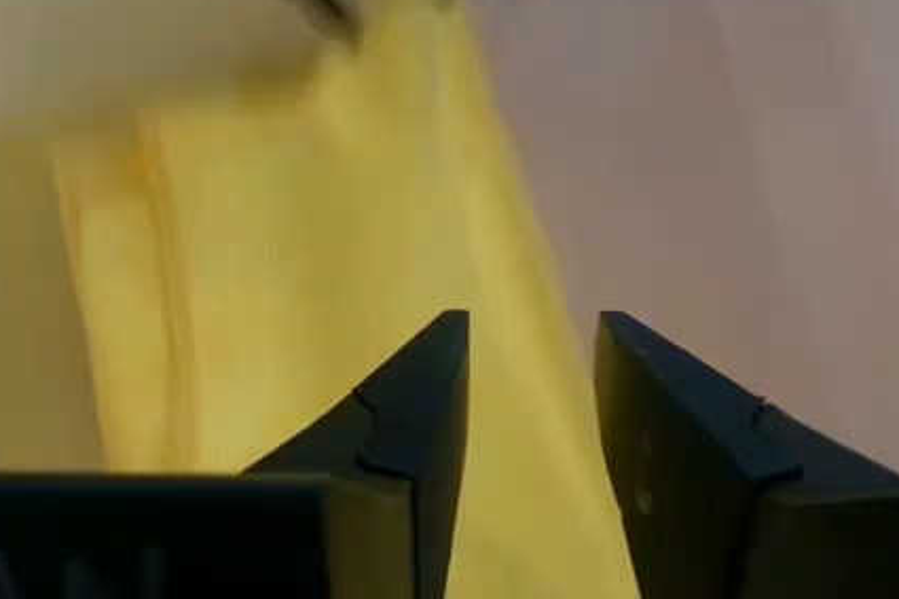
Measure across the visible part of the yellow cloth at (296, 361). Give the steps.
Physical size ≈ 15.0 cm
Edges: (102, 421), (555, 282)
Size in the image = √((555 - 102)² + (421 - 282)²) = 474 px
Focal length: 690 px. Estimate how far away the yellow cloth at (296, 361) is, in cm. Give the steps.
Distance from the camera = focal length × physical size / size in the image = 690 × 15.0 / 474 = 21.8 cm
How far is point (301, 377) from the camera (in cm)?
21.8
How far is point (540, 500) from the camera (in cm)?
20.7
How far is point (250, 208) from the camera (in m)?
0.239
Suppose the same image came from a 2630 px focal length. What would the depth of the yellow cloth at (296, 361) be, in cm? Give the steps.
Distance from the camera = focal length × physical size / size in the image = 2630 × 15.0 / 474 = 83.2 cm
